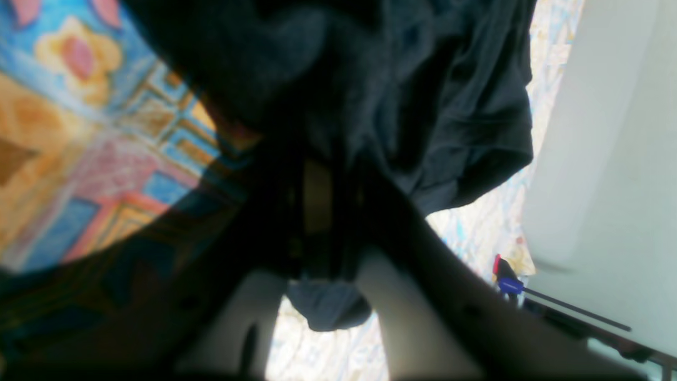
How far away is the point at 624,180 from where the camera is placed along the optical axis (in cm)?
54.2

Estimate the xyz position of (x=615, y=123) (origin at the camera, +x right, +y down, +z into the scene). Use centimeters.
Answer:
(42.0, -10.2, 52.7)

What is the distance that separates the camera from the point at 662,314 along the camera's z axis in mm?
564

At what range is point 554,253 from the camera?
0.64m

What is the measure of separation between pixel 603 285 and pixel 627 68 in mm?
357

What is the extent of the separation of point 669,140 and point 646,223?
12.9 centimetres

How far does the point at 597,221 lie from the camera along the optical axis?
1.901 feet

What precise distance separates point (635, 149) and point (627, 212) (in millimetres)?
101

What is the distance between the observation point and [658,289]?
0.56 meters

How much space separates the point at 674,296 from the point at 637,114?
291 mm

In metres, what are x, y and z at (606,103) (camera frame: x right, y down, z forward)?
(0.406, -0.132, 0.526)

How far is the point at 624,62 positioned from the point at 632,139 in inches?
4.45

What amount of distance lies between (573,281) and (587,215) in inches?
5.04

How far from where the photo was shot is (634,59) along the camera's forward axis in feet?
1.61

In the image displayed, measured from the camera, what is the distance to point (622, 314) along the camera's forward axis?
1.963 ft

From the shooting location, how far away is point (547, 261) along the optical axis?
644mm

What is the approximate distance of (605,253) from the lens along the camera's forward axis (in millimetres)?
587

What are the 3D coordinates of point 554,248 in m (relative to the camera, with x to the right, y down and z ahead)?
(0.388, 0.103, 0.630)
